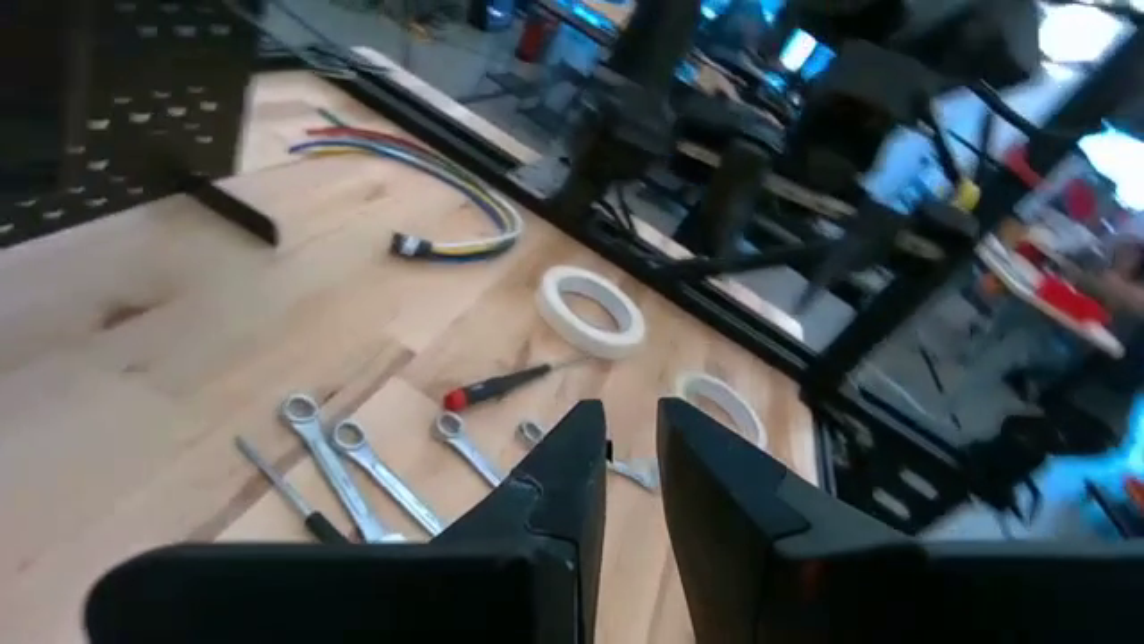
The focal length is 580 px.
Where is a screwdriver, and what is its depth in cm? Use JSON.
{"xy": [319, 526], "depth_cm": 29.0}
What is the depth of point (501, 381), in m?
0.434
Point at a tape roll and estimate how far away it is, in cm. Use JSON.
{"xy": [601, 342], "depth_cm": 53.1}
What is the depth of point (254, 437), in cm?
31.4
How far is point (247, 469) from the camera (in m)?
0.298
